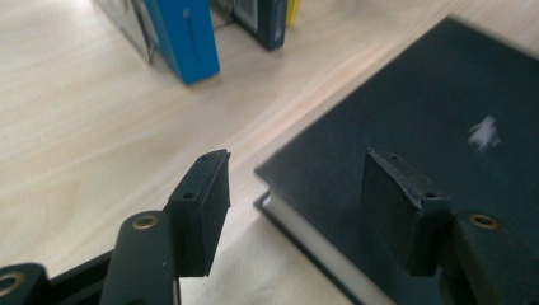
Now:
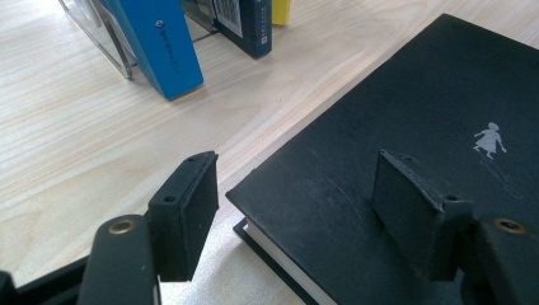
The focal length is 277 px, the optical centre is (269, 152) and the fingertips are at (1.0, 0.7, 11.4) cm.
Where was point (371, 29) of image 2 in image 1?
[380, 26]
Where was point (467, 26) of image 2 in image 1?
[469, 28]
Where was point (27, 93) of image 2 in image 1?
[56, 72]
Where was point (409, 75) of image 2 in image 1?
[416, 71]
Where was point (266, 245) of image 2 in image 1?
[287, 215]
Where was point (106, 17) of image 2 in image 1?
[136, 1]
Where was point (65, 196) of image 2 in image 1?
[100, 169]
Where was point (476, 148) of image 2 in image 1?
[471, 139]
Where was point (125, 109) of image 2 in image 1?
[148, 93]
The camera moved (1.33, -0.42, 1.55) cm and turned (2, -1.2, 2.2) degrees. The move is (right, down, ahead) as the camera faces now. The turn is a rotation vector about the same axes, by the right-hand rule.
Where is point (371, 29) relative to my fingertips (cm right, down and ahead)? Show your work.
In image 1: (380, 26)
Lens distortion: small
Corrected for the turn = (380, 26) rotated by (-2, 1.2, -2.2) degrees = (380, 32)
Disparity in x = 380 - 371 = 9 px, too small to triangulate
Estimated depth ≈ 25.4 cm
Right of the camera = (x - centre x) * depth / focal length = (371 - 269) * 25.4 / 277 = 9.4 cm
Down from the camera = (y - centre y) * depth / focal length = (29 - 152) * 25.4 / 277 = -11.3 cm
Offset = (right, down, depth) - fingertips = (9.4, -11.3, 25.4) - (1.0, 0.7, 11.4) = (8.4, -12.0, 14.0) cm
Would the fingertips close on that exact spot? no
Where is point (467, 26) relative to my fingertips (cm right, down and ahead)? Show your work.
In image 1: (469, 28)
Lens distortion: small
Corrected for the turn = (469, 28) rotated by (-2, 1.2, -2.2) degrees = (470, 30)
Disparity in y = 30 - 26 = 4 px, too small to triangulate
Estimated depth ≈ 19.2 cm
Right of the camera ≈ 13.9 cm
Down from the camera ≈ -8.9 cm
Offset = (right, down, depth) - fingertips = (13.9, -8.9, 19.2) - (1.0, 0.7, 11.4) = (12.9, -9.6, 7.8) cm
Would the fingertips close on that exact spot? no
